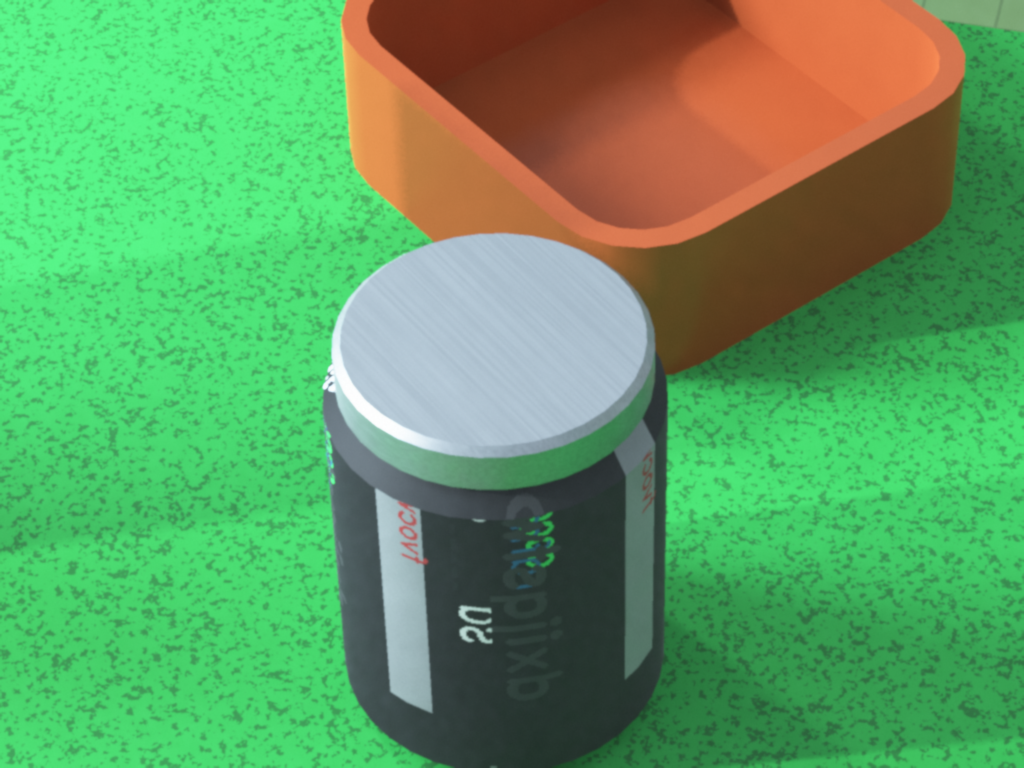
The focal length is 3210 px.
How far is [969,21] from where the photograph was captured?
2.04 m

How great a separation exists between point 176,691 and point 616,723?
0.399 feet

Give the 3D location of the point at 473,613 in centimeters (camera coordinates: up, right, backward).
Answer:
(-5.7, -1.0, -79.8)

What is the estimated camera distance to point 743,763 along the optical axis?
33.44 inches

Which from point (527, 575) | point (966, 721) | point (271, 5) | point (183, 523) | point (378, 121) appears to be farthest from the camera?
point (271, 5)

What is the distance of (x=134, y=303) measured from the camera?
3.222 feet

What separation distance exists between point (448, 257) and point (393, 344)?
0.03 metres

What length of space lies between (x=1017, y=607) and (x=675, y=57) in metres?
0.26

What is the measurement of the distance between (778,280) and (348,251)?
13.6cm

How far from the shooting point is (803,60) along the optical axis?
41.20 inches

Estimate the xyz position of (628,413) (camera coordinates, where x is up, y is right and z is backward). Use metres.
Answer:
(-0.007, 0.028, -0.777)

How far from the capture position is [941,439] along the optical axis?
0.93 metres

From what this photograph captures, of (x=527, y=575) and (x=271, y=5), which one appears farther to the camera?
(x=271, y=5)

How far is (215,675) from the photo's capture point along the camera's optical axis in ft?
2.87

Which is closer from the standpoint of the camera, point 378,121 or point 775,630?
point 775,630

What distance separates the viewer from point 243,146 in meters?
1.03

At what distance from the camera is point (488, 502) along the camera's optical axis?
0.77 m
